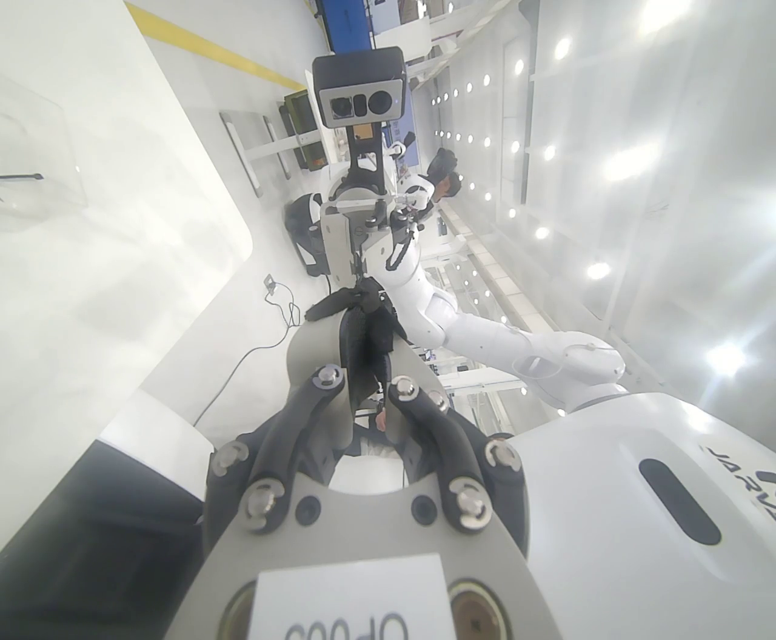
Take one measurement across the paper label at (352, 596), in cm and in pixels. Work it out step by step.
Real span ≈ 3.3 cm
Edges: (253, 596), (448, 596)
Apparent span = 448 - 253 = 195 px
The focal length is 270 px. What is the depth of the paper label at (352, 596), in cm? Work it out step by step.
Distance = focal length × real span / apparent span = 270 × 3.3 / 195 = 4.6 cm
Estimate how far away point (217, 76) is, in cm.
170.9
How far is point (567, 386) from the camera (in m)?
0.471
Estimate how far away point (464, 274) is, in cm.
666.2
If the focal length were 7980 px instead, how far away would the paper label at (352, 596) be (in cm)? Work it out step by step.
Distance = focal length × real span / apparent span = 7980 × 3.3 / 195 = 135.0 cm
